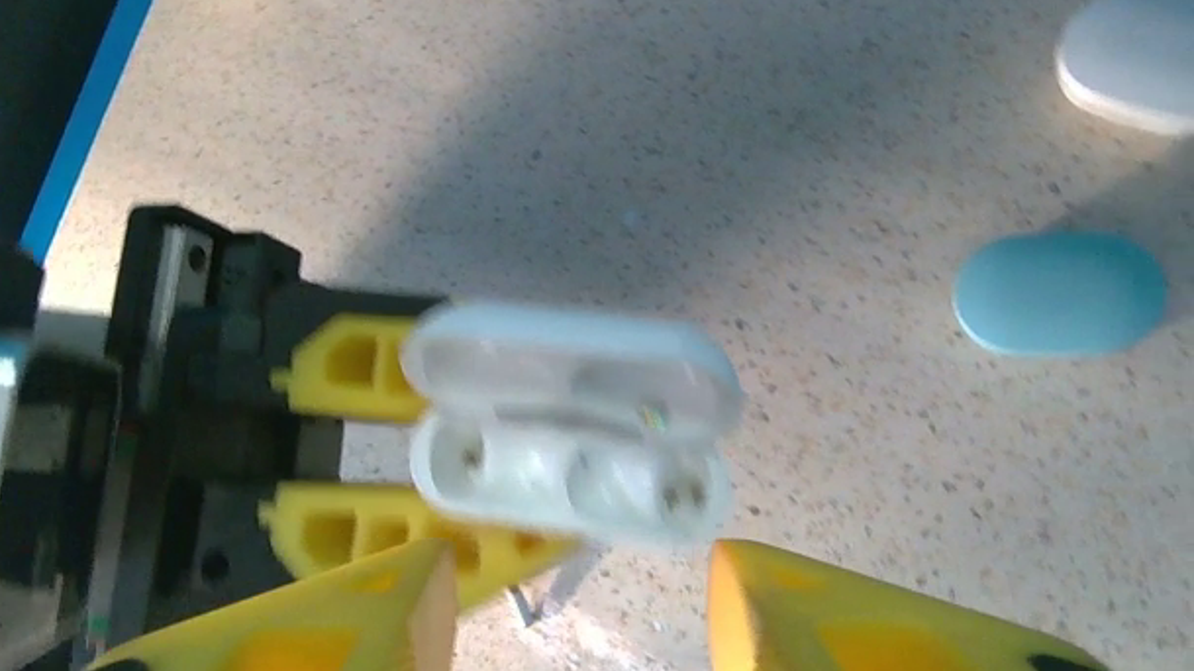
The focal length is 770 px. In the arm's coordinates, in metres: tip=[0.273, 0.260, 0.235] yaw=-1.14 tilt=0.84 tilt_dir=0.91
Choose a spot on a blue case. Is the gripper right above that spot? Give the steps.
Blue case: at (1057, 293)
Going straight down, the gripper lands at: (853, 525)
Error right in the image: about 0.074 m
Error up in the image: about 0.073 m
Image right, in the arm's axes = (cos(yaw), sin(yaw)) = (cos(-1.14), sin(-1.14)) = (0.418, -0.909)
Image up, in the arm's axes = (-sin(yaw), cos(yaw)) = (0.909, 0.418)
Move = error right * image right + error up * image up = 0.074 * (0.418, -0.909) + 0.073 * (0.909, 0.418) = (0.097, -0.037) m
Target = tip + move = (0.273, 0.260) + (0.097, -0.037) = (0.370, 0.223) m
Length of the move = sqrt(0.097^2 + (-0.037)^2) = 0.104 m
Lined up (within 0.02 m)? 0.104 >= 0.02, so no
